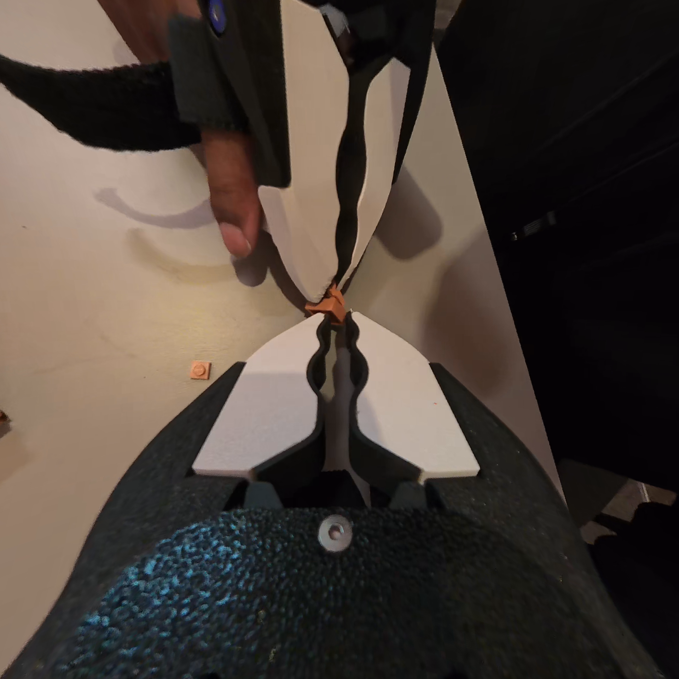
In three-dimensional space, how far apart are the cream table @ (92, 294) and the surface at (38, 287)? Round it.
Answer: 0.02 meters.
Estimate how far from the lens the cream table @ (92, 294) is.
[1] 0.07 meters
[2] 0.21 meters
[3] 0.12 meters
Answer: [3] 0.12 meters
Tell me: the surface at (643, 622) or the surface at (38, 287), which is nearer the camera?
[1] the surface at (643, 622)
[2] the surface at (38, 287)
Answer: [2] the surface at (38, 287)
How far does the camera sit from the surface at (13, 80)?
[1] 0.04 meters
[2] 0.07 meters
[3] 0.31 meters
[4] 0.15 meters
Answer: [2] 0.07 meters
